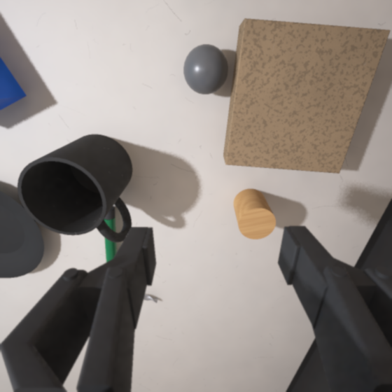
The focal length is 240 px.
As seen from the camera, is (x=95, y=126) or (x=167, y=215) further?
(x=167, y=215)

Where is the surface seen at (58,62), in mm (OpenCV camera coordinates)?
(-133, -129, 234)

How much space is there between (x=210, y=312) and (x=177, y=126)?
0.957ft

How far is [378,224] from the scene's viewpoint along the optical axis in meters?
0.354

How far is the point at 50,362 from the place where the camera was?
0.067 metres

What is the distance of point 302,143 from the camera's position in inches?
8.97

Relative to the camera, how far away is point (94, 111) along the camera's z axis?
0.253m

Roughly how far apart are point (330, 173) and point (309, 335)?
0.289m

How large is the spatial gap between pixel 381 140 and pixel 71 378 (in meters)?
0.653

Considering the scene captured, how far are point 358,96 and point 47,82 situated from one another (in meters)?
0.293

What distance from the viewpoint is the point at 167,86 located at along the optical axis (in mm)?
240

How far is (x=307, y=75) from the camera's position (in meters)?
0.203

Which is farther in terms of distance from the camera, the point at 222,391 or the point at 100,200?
the point at 222,391

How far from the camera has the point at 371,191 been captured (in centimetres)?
28.4

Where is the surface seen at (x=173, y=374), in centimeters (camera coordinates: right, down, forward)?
(-4.2, 34.3, 46.4)

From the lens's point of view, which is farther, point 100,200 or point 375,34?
point 100,200

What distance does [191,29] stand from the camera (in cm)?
21.9
